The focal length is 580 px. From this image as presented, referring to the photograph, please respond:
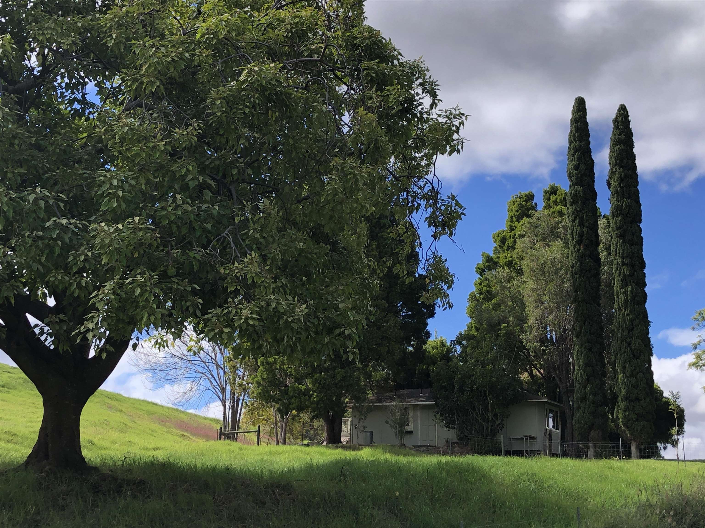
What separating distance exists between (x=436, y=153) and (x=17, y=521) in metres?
9.36

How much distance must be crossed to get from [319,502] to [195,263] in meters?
5.80

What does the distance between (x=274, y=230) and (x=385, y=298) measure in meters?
22.7

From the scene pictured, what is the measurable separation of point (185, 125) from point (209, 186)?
1.13 metres

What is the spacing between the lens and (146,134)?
844 centimetres

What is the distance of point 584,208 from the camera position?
109 feet

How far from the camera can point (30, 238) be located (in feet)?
26.4

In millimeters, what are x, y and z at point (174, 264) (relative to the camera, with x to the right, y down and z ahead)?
(-2568, 8, 8398)

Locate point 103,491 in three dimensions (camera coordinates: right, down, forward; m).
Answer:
(-4.72, 4.31, 11.05)

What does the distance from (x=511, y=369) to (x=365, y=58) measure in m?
25.7

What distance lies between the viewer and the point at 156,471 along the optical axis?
12828mm

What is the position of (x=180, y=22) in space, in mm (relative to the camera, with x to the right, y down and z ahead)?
(-3073, -4336, 10453)

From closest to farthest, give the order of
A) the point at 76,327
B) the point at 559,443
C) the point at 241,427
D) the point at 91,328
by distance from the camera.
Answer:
the point at 91,328
the point at 76,327
the point at 559,443
the point at 241,427

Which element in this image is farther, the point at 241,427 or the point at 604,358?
the point at 241,427

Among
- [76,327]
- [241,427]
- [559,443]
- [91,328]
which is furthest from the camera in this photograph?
[241,427]

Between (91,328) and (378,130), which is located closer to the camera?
(91,328)

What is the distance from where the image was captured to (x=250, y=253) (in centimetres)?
834

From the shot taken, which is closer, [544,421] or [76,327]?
[76,327]

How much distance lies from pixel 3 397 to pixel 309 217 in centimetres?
3031

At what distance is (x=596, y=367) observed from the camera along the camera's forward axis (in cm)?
3075

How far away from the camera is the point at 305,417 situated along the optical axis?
42281 mm

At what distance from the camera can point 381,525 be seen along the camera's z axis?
1030cm

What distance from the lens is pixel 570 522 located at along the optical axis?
35.4 feet
